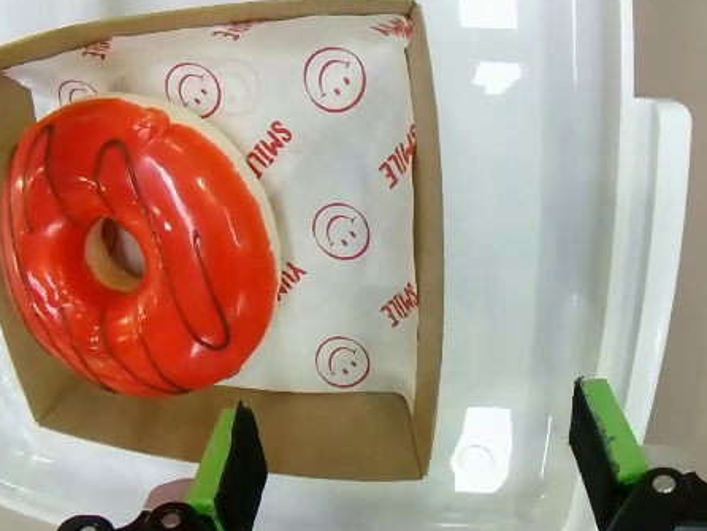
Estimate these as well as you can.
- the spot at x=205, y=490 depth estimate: 107 mm.
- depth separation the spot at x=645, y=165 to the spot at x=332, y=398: 50 mm.
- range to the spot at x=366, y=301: 181 mm.
